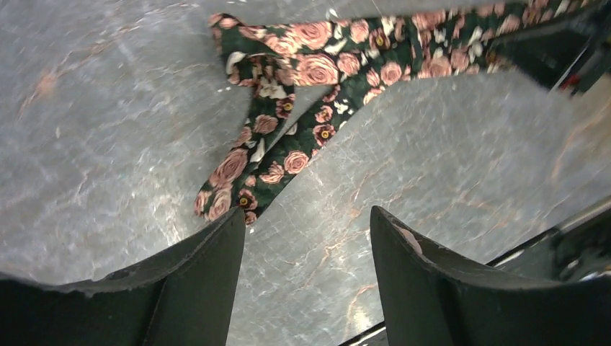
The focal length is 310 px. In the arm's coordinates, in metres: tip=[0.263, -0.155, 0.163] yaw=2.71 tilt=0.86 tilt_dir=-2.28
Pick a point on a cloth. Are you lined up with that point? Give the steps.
Cloth: at (362, 54)
Spot straight below the gripper: (260, 185)
Error right in the picture ≈ 0.100 m
Error up in the picture ≈ 0.125 m
Picture right, in the arm's axes = (cos(yaw), sin(yaw)) = (cos(2.71), sin(2.71)) = (-0.908, 0.418)
Picture up, in the arm's axes = (-sin(yaw), cos(yaw)) = (-0.418, -0.908)
Move = error right * picture right + error up * picture up = 0.100 * (-0.908, 0.418) + 0.125 * (-0.418, -0.908) = (-0.143, -0.072) m
Target = tip + move = (0.263, -0.155) + (-0.143, -0.072) = (0.120, -0.227) m
Length of the move = sqrt((-0.143)^2 + (-0.072)^2) = 0.160 m
Lined up (within 0.02 m)? 0.160 >= 0.02, so no
